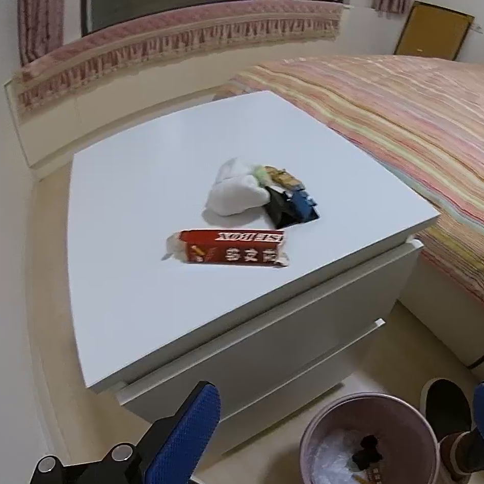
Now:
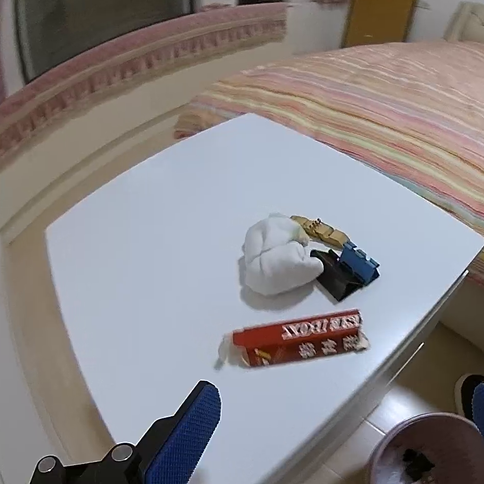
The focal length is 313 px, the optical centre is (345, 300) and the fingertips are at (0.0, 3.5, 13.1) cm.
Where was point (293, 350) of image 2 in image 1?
[222, 252]
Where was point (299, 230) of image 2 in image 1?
[260, 170]
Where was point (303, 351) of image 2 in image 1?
[230, 255]
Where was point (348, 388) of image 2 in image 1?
[257, 293]
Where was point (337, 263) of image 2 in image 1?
[286, 202]
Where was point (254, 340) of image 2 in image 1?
[194, 238]
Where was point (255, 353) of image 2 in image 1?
[192, 249]
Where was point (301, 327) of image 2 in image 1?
[232, 235]
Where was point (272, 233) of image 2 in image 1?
[236, 166]
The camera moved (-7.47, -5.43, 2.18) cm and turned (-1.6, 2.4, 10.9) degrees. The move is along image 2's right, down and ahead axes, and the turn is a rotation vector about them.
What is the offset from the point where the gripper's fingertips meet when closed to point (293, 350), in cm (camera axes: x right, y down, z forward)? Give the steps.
Match in image 1: (222, 252)
Lens distortion: too large to triangulate
Estimated depth ~ 19.3 cm
Right of the camera = (x - centre x) * depth / focal length = (293 - 345) * 19.3 / 313 = -3.2 cm
Down from the camera = (y - centre y) * depth / focal length = (350 - 300) * 19.3 / 313 = 3.1 cm
Offset = (right, down, depth) - fingertips = (-3.2, 3.1, 19.3) - (0.0, 3.5, 13.1) = (-3.2, -0.4, 6.2) cm
Is that point where the fingertips would close? no
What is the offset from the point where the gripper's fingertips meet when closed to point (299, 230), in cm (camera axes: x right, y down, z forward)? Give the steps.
Match in image 1: (260, 170)
Lens distortion: too large to triangulate
Estimated depth ~ 22.5 cm
Right of the camera ~ -3.4 cm
Down from the camera ~ -5.2 cm
Offset = (right, down, depth) - fingertips = (-3.4, -5.2, 22.5) - (0.0, 3.5, 13.1) = (-3.4, -8.7, 9.4) cm
Is that point where the fingertips would close? no
